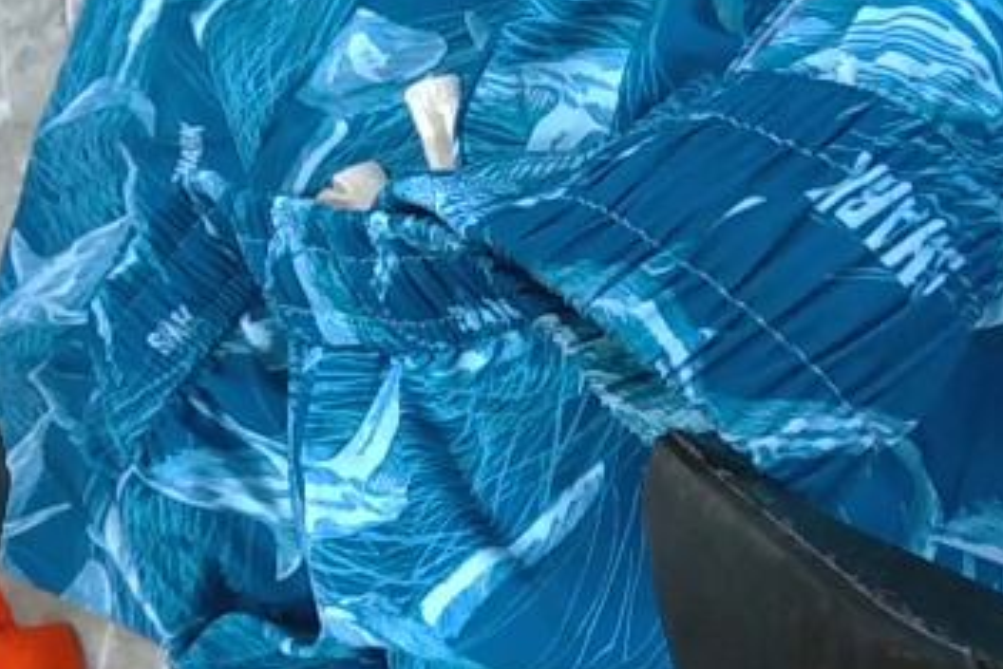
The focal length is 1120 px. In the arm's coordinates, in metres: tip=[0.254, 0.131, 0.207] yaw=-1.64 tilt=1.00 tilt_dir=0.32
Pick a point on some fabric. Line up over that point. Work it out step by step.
Fabric: at (260, 454)
Where the gripper would land: (566, 409)
Offset right in the picture: about -0.115 m
Offset up in the picture: about -0.021 m
Picture right, in the arm's axes = (cos(yaw), sin(yaw)) = (cos(-1.64), sin(-1.64)) = (-0.069, -0.998)
Picture up, in the arm's axes = (-sin(yaw), cos(yaw)) = (0.998, -0.069)
Move = offset right * picture right + offset up * picture up = -0.115 * (-0.069, -0.998) + (-0.021) * (0.998, -0.069) = (-0.013, 0.116) m
Target = tip + move = (0.254, 0.131) + (-0.013, 0.116) = (0.241, 0.247) m
Distance to move = sqrt((-0.013)^2 + 0.116^2) = 0.117 m
Already lined up (within 0.02 m)? 0.117 >= 0.02, so no
